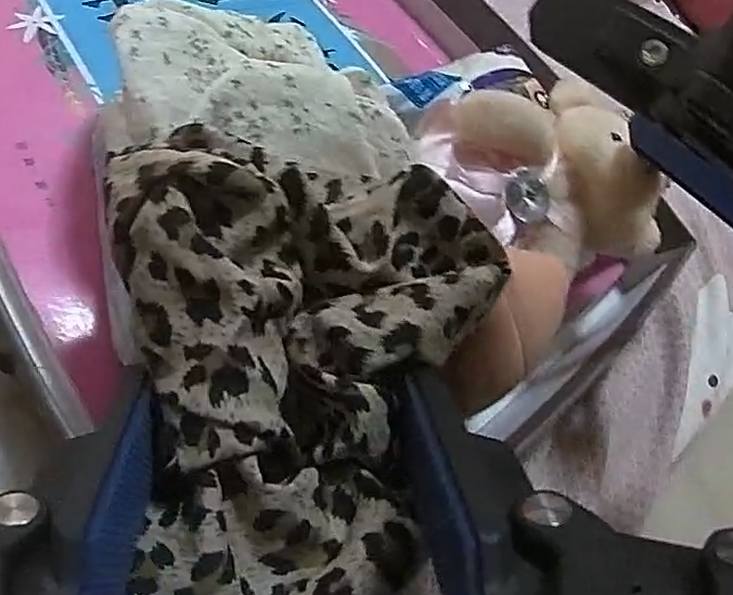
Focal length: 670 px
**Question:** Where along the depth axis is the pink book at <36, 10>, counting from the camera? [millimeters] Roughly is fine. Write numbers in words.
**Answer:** one hundred ninety-one millimetres

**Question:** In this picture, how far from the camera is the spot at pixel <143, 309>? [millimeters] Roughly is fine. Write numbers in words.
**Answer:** one hundred six millimetres

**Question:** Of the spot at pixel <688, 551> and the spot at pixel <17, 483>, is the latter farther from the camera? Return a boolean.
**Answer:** true

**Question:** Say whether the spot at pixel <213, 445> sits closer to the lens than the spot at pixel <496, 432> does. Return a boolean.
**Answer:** true

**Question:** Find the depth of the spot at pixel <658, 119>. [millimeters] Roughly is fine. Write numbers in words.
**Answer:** one hundred fifteen millimetres

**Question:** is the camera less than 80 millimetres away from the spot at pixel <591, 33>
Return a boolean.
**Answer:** false

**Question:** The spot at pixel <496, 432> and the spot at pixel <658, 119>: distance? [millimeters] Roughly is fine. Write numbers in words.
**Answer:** ninety millimetres

